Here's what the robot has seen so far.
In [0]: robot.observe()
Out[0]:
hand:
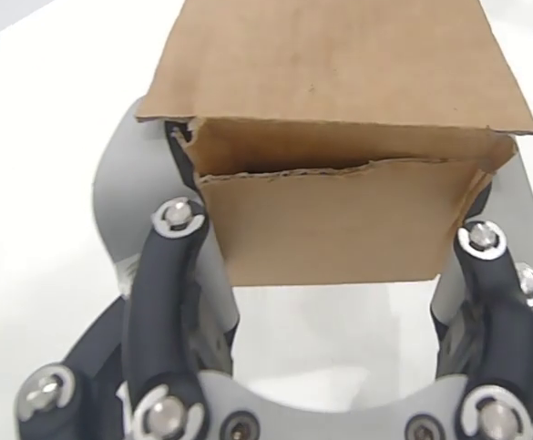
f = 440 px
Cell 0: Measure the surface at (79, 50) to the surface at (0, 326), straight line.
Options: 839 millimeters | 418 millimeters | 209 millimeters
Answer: 209 millimeters
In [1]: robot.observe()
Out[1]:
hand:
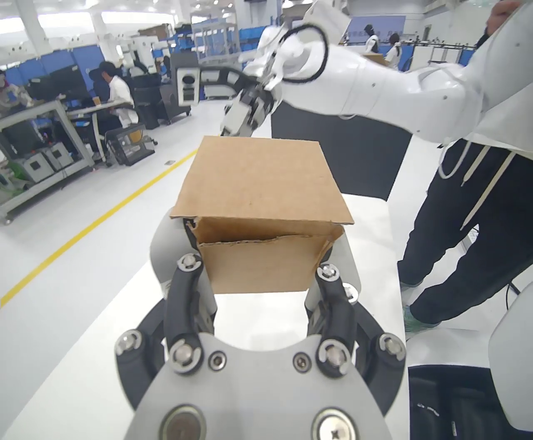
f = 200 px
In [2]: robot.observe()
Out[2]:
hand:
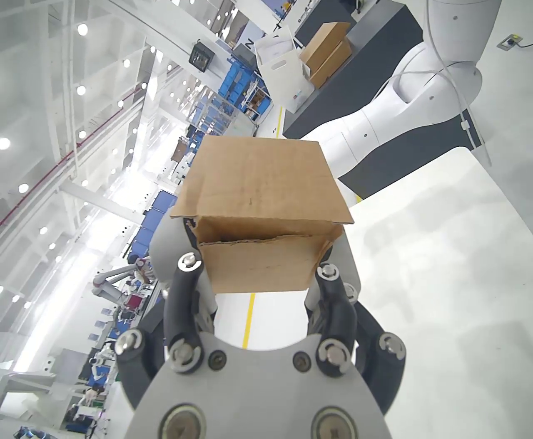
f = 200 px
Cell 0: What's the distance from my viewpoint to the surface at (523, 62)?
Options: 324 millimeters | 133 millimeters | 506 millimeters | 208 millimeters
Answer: 324 millimeters
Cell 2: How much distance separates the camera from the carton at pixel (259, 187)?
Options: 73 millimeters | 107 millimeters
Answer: 107 millimeters
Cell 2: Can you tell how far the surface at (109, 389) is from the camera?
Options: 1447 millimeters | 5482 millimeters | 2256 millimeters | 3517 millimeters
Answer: 5482 millimeters
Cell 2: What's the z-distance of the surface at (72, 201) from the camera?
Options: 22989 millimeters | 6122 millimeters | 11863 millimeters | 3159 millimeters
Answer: 6122 millimeters
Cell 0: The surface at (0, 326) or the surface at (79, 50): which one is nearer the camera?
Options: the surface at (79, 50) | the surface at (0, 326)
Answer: the surface at (0, 326)
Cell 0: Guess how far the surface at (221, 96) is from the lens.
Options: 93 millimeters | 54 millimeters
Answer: 93 millimeters
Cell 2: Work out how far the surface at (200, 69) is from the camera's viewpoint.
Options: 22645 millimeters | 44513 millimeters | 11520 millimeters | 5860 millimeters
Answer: 5860 millimeters
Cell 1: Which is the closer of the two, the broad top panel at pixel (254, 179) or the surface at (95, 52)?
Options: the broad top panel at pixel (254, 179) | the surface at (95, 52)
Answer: the broad top panel at pixel (254, 179)
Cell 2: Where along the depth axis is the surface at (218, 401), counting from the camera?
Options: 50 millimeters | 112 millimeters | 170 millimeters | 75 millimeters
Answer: 50 millimeters
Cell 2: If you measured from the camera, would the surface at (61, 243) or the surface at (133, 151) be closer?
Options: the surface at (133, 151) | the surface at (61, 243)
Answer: the surface at (61, 243)
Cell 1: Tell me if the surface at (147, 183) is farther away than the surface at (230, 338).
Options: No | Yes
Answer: Yes
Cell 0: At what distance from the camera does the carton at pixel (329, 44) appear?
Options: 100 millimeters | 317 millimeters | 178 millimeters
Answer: 100 millimeters
